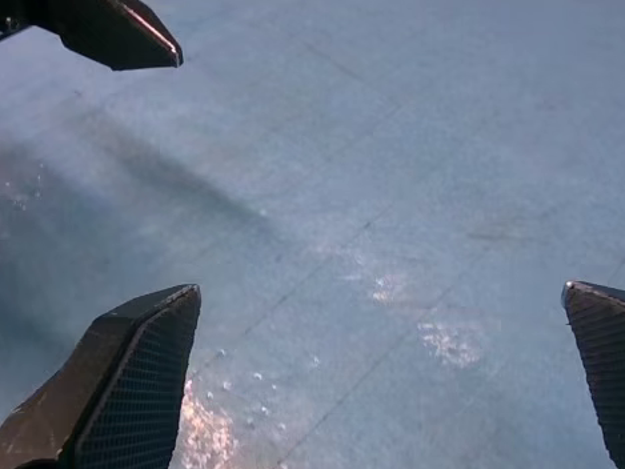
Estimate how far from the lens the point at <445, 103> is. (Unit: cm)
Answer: 24.3 centimeters
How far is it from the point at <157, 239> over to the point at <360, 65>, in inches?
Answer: 5.5 inches
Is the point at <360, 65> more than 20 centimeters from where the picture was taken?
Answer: yep
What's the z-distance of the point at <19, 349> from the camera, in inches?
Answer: 7.0 inches
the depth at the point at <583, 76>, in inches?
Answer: 9.8 inches
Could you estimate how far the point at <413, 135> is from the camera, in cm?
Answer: 22.9 centimeters
